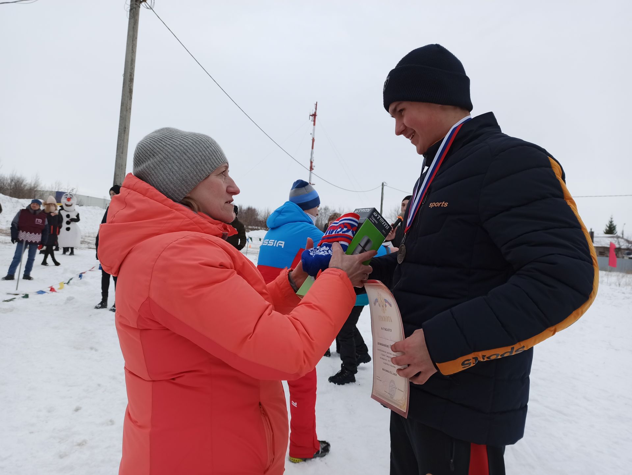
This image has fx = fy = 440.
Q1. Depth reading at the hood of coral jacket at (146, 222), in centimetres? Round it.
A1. Roughly 105 centimeters.

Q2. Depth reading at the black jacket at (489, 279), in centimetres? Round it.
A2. Roughly 104 centimeters.

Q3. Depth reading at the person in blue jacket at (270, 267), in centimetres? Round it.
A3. Roughly 259 centimeters.

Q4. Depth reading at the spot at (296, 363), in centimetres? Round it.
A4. Roughly 99 centimeters.

